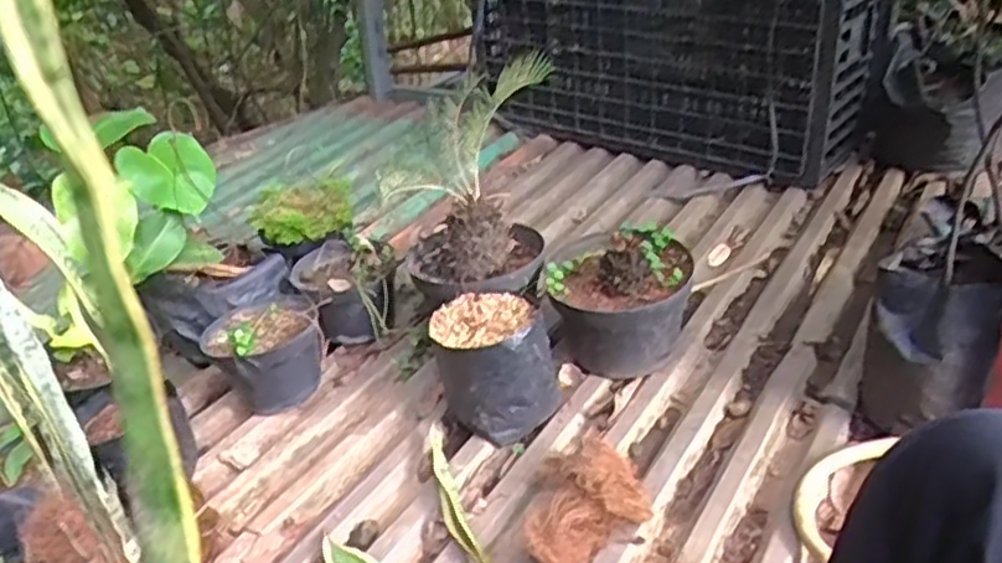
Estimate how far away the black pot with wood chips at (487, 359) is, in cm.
115.1
